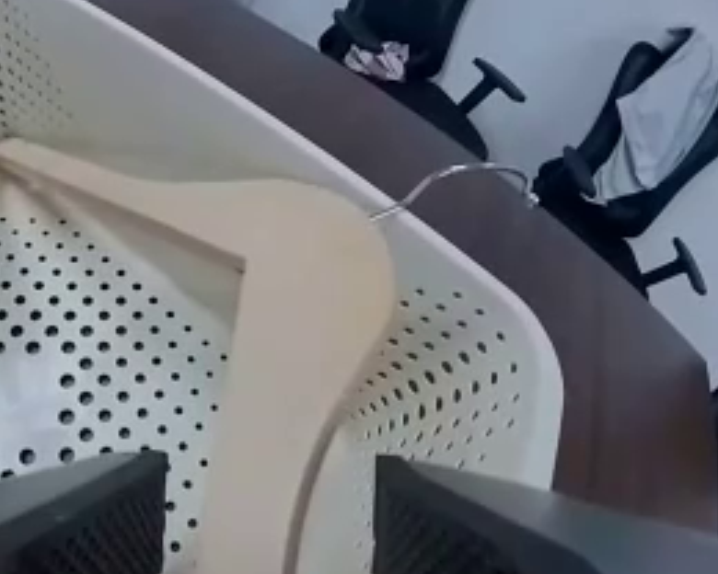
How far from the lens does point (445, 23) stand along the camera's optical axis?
1.354 metres

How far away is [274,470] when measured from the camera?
8.9cm

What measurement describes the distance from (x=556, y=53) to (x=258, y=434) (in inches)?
67.55

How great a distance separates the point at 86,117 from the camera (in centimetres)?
18.4

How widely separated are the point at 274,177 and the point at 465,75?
5.428 ft

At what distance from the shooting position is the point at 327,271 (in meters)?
0.121

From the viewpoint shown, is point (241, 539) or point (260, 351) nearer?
point (241, 539)

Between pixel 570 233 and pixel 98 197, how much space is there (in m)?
0.566

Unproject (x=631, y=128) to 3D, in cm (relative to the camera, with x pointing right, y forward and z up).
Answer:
(90.9, 124.3, 49.6)

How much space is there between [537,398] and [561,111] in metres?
1.669

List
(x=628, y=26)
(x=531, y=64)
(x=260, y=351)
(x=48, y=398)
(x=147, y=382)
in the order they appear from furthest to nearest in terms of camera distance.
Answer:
1. (x=531, y=64)
2. (x=628, y=26)
3. (x=147, y=382)
4. (x=48, y=398)
5. (x=260, y=351)

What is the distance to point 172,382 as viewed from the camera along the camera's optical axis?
21.9 centimetres

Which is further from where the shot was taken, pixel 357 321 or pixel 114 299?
pixel 114 299

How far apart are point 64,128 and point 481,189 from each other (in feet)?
1.465

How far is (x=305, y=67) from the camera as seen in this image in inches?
18.99

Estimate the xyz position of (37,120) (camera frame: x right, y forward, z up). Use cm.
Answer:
(-19.8, 20.0, 10.4)

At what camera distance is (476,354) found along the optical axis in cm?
17.7

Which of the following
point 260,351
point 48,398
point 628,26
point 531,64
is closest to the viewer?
point 260,351

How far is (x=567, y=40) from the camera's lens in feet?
4.334

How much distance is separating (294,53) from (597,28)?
1.338m

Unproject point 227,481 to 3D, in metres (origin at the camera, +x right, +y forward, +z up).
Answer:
(-0.028, 0.087, -0.044)

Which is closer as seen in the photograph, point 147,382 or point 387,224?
point 387,224

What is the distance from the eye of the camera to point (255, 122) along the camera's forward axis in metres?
0.153
